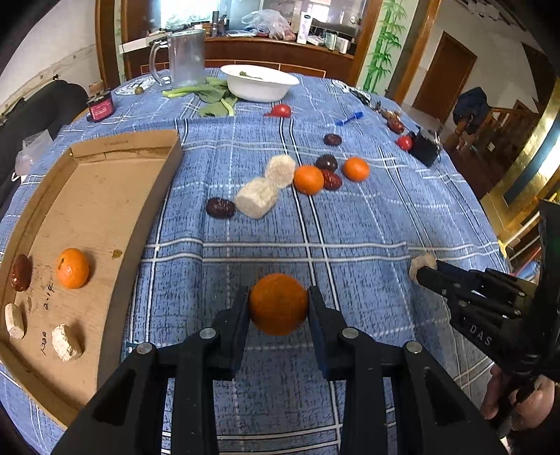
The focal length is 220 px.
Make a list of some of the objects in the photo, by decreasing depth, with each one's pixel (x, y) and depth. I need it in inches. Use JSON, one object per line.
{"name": "dark red date", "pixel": [396, 126], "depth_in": 14.6}
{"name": "red tomato", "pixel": [405, 142], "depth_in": 12.8}
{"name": "red tomato", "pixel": [282, 110], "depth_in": 12.0}
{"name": "white bowl", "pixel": [250, 83], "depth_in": 11.6}
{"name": "dark red date", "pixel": [331, 139], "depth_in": 11.3}
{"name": "dark red date", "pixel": [332, 181], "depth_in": 8.9}
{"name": "dark red date", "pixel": [218, 208], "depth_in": 7.4}

